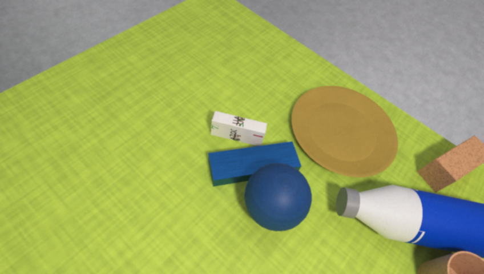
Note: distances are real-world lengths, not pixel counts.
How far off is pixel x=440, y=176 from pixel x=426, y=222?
9.2 cm.

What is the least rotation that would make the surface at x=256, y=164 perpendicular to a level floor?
90 deg.

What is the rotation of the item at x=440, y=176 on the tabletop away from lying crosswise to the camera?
29 deg.

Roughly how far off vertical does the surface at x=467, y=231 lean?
57 deg.

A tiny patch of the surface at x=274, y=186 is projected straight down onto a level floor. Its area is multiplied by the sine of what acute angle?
69 deg.

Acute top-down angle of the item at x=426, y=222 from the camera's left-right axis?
9 deg.

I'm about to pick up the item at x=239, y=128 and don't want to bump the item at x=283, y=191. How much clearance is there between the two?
4.3 cm.

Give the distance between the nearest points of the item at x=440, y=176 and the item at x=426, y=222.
2.1 cm.

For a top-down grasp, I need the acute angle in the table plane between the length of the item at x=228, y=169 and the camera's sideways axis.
13 deg.

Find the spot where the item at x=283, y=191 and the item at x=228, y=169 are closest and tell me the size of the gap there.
0.5 cm.

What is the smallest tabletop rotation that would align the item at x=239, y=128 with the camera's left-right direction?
12 deg.

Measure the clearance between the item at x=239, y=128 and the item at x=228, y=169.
0.8 cm.

